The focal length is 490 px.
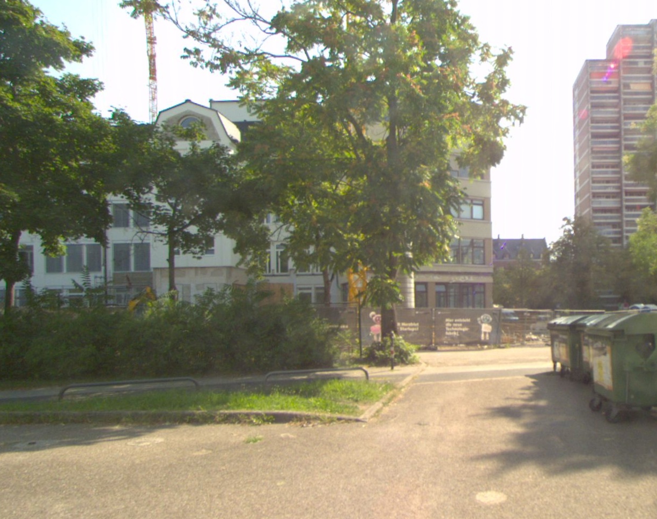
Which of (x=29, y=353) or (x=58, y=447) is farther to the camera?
(x=29, y=353)

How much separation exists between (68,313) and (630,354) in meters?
13.9

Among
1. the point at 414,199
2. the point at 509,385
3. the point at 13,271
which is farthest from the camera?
the point at 13,271

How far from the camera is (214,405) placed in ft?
26.7

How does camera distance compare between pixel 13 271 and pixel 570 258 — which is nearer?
pixel 13 271

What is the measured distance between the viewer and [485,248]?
4401 cm

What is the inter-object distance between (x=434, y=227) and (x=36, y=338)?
1008 centimetres

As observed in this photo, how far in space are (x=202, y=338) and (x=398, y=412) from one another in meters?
7.17

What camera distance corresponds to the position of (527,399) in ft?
26.2

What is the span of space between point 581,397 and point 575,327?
6.57 ft

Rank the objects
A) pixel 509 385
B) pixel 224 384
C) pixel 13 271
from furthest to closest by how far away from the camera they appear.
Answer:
pixel 13 271 > pixel 224 384 > pixel 509 385

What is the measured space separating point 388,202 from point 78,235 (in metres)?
7.79

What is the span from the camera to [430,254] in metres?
12.2

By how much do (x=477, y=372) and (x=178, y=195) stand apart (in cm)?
947

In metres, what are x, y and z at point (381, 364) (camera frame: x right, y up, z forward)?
(1.64, -3.02, 14.05)

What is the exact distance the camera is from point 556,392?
8594mm

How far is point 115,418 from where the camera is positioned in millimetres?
7910

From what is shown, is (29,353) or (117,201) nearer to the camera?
(29,353)

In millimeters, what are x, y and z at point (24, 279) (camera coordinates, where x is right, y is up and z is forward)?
(-7093, -619, 14731)

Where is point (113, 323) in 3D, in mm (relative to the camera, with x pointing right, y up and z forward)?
(-5043, -1705, 14182)

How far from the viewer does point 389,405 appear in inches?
324

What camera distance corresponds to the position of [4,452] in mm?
7008

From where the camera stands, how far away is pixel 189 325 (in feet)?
46.0
